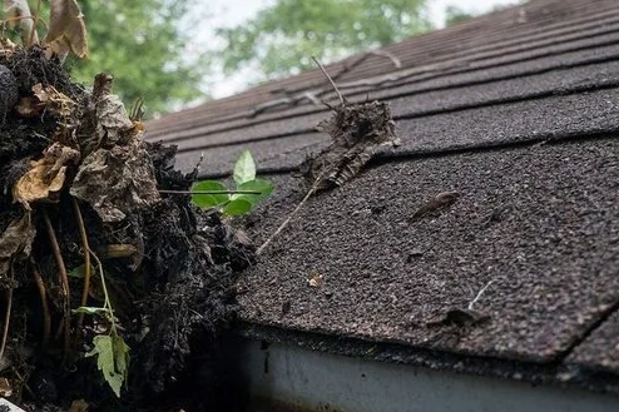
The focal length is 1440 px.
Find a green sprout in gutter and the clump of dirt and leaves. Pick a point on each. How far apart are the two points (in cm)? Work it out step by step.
Green sprout in gutter: at (234, 194), depth ≈ 80.9 cm
Clump of dirt and leaves: at (79, 229), depth ≈ 70.8 cm
Gap in the image plane ≈ 7.1 cm
Depth gap = 80.9 - 70.8 = 10.1 cm
Distance = sqrt(gap in the image plane^2 + depth gap^2) = sqrt(7.1^2 + 10.1^2) = 12.3 cm
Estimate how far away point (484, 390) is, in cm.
56.0
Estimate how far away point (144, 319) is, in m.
0.711
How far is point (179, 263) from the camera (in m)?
0.721
